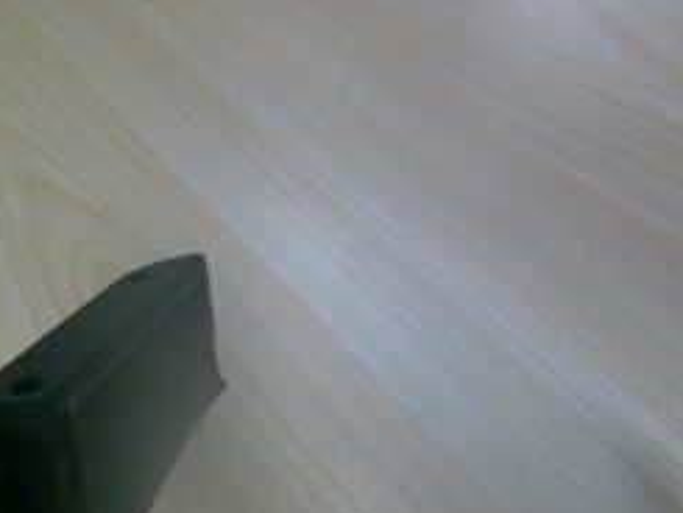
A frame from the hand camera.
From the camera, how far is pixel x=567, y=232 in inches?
About 6.1 inches from the camera.

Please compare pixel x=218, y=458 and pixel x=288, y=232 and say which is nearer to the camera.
It looks like pixel x=218, y=458 is nearer.

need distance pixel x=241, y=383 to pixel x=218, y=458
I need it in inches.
Best guess: 0.7 inches.

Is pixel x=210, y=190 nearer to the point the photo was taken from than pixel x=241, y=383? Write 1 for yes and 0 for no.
0

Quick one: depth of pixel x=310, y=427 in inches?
Its depth is about 5.7 inches.

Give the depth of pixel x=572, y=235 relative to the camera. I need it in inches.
Roughly 6.1 inches from the viewpoint.

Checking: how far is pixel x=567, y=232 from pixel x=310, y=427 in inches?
Around 3.2 inches.

